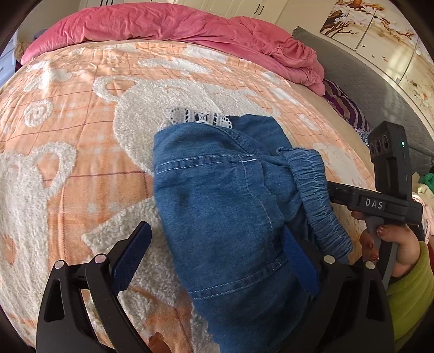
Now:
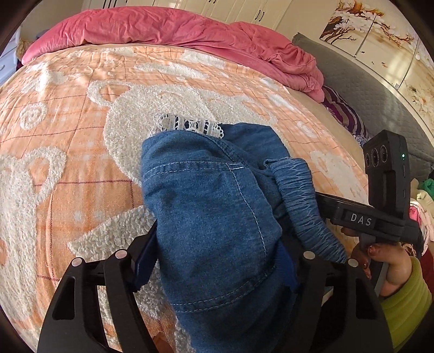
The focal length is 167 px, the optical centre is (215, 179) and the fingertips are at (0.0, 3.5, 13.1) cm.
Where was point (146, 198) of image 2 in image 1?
[160, 190]
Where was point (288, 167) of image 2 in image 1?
[303, 158]
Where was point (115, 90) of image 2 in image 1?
[121, 86]
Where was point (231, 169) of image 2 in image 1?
[244, 161]
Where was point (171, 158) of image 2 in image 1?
[185, 152]
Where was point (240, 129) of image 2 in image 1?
[247, 121]
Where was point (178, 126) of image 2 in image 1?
[189, 119]
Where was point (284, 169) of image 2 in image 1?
[299, 159]
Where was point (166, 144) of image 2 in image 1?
[179, 137]
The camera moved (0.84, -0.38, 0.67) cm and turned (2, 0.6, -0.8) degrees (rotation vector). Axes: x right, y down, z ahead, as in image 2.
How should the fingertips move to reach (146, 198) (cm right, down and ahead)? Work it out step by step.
Match in image 1: (160, 190)
Lens distortion: too large to triangulate
Estimated depth: about 11.1 cm
Right of the camera: about -4.9 cm
Down from the camera: about 1.4 cm
Offset = (right, down, depth) - fingertips = (-4.9, 1.4, 11.1) - (0.0, 3.5, 13.1) = (-4.9, -2.1, -2.0) cm
If I closed now, would that point be between the fingertips? no
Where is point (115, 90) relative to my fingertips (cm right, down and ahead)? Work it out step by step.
Match in image 1: (121, 86)
Lens distortion: too large to triangulate
Estimated depth: about 20.2 cm
Right of the camera: about -15.8 cm
Down from the camera: about -14.0 cm
Offset = (right, down, depth) - fingertips = (-15.8, -14.0, 20.2) - (0.0, 3.5, 13.1) = (-15.8, -17.5, 7.1) cm
If I closed now, would that point be between the fingertips? no
